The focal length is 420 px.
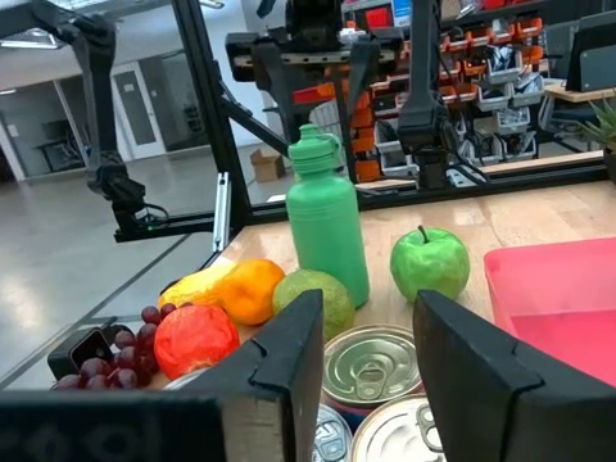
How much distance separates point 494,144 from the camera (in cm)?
219.3

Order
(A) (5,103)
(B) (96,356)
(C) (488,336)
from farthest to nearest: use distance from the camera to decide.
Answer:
(A) (5,103), (B) (96,356), (C) (488,336)

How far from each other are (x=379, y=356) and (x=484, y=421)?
0.251 meters

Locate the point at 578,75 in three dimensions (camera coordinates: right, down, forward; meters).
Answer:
(1.323, -0.764, 1.954)

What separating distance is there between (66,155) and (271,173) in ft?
8.922

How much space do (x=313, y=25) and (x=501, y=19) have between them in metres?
1.947

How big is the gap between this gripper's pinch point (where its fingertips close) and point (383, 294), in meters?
0.374

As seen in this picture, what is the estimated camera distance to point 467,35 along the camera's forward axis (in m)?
2.007

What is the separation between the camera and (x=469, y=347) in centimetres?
7.0

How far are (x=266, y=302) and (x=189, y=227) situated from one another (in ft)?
1.615

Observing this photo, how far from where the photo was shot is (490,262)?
14.03 inches

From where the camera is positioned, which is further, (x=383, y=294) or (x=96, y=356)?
(x=383, y=294)

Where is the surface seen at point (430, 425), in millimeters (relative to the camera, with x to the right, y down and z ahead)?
(72, 115, 239)

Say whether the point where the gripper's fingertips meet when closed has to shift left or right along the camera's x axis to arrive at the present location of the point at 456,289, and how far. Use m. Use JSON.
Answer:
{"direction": "right", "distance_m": 0.129}

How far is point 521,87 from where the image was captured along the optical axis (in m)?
2.049

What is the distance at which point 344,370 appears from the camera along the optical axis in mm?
300

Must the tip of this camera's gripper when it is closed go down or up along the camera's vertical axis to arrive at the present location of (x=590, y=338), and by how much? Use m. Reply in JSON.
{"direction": "down", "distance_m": 0.070}

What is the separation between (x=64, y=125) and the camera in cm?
522.9

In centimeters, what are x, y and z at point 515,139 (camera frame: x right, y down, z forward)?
(111.8, -49.4, 217.5)

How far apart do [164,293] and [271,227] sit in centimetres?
30.9

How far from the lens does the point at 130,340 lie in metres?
0.397

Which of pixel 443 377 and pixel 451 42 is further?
pixel 451 42

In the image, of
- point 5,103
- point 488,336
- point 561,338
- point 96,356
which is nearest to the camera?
point 488,336

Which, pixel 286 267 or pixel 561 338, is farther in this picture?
pixel 286 267

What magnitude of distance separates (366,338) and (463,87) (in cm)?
213.8

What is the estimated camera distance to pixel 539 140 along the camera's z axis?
2294mm

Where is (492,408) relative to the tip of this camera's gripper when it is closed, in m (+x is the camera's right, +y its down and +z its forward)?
(0.013, 0.008, -0.046)
